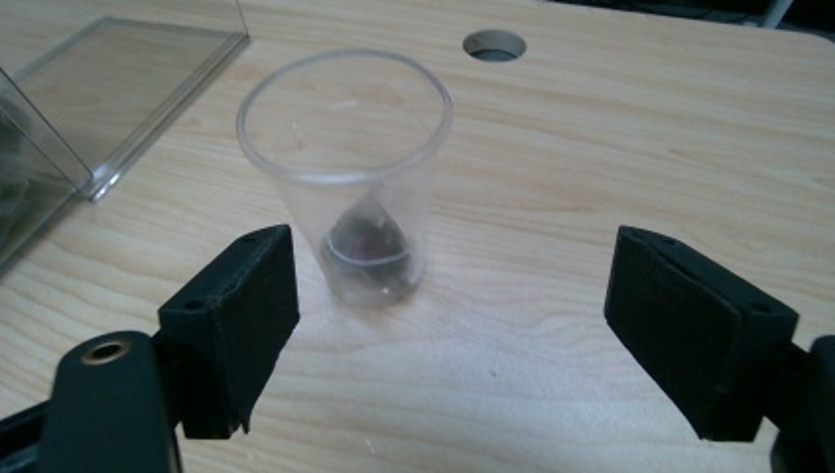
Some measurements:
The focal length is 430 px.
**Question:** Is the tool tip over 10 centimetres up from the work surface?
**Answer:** No.

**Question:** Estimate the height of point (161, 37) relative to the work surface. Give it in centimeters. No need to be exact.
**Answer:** 3 centimetres.

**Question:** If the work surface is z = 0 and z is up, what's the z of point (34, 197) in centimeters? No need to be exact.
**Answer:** 2 centimetres.

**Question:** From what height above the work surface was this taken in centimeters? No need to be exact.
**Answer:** 18 centimetres.

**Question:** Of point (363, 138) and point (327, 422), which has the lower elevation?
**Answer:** Point (327, 422).

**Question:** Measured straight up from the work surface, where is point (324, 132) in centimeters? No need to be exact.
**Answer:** 7 centimetres.

